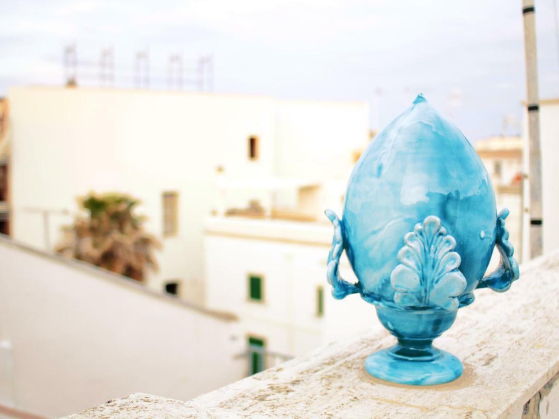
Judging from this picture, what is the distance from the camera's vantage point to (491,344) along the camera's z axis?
3.48 m

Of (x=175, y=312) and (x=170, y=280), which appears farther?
(x=170, y=280)

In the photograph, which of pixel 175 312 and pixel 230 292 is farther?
pixel 230 292

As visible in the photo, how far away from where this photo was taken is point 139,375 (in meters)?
13.7

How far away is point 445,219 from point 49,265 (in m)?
11.1

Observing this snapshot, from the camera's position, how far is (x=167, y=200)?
85.4 feet

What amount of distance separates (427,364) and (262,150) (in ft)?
83.9

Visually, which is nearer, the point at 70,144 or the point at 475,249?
the point at 475,249

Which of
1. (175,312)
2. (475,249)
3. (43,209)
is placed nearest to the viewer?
(475,249)

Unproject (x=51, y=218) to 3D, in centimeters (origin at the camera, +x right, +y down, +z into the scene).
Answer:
(-837, 32, 2382)

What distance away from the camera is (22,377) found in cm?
1193

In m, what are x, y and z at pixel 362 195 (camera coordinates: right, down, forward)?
(0.36, -0.06, 2.78)

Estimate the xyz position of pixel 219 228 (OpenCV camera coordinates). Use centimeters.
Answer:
(-189, 59, 2022)

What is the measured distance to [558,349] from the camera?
10.5 ft

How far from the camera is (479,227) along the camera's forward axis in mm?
2738

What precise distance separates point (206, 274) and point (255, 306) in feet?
7.38

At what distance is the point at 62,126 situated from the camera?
2427 centimetres

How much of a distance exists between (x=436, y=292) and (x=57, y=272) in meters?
11.1

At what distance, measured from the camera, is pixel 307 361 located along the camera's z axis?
10.7 feet

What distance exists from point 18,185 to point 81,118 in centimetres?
339

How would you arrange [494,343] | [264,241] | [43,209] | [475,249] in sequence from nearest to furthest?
1. [475,249]
2. [494,343]
3. [264,241]
4. [43,209]

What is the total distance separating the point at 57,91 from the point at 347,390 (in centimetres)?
2382

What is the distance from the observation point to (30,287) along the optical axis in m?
12.2
